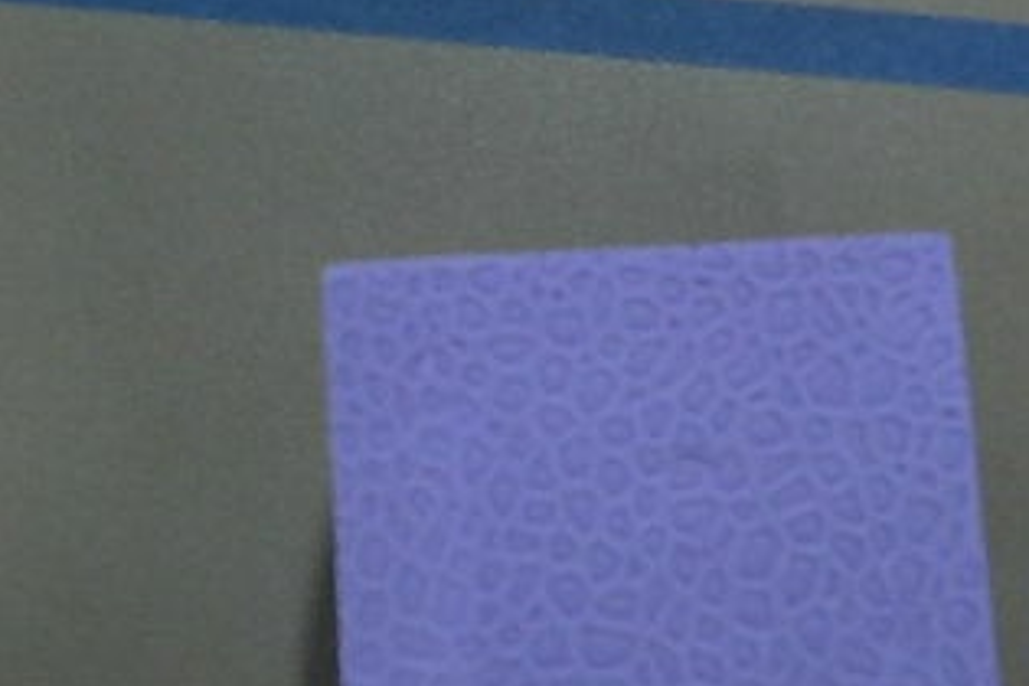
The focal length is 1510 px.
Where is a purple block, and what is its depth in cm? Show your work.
Pixel: (668, 651)
Opposite edges: (341, 598), (982, 545)
Apparent size = √((982 − 341)² + (598 − 545)²) = 643 px
Physical size ≈ 6.0 cm
Distance = focal length × physical size / apparent size = 1510 × 6.0 / 643 = 14.1 cm
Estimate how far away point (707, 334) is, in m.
0.14
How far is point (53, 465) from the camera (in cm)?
19.7
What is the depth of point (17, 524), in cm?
19.6
